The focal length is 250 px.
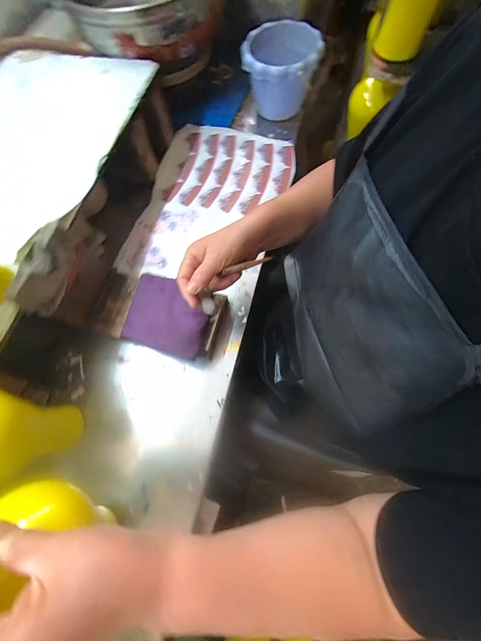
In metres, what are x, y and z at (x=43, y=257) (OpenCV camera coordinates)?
(-0.264, -0.085, 0.339)

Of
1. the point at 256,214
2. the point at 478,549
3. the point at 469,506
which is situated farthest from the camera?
the point at 256,214

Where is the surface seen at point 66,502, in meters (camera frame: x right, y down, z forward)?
(-0.170, 0.177, 0.247)

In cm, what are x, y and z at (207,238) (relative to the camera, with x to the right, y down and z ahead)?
(-4.2, -10.6, 32.9)

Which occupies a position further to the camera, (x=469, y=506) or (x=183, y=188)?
(x=183, y=188)

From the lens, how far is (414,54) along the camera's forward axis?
0.42 meters

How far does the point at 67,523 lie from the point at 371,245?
38.1 cm

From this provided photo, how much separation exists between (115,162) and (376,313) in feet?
1.75

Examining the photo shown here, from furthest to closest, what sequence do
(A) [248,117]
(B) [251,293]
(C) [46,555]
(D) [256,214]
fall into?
(A) [248,117]
(B) [251,293]
(D) [256,214]
(C) [46,555]

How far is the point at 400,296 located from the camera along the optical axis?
21.8 cm

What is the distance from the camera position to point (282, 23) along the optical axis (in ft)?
1.76

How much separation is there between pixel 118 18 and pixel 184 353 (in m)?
0.61

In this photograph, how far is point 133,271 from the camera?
0.49 meters

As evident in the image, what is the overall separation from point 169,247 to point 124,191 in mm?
177

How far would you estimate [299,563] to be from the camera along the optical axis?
8.73 inches

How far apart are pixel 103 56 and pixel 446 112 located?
646mm

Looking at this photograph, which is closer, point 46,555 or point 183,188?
point 46,555

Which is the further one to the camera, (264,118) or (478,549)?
(264,118)

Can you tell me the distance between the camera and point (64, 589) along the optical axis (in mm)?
158

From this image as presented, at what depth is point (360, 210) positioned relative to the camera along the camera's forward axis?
249 mm

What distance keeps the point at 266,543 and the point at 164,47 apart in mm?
824

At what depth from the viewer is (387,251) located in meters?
0.22

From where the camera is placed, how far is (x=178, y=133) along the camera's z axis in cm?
62.1
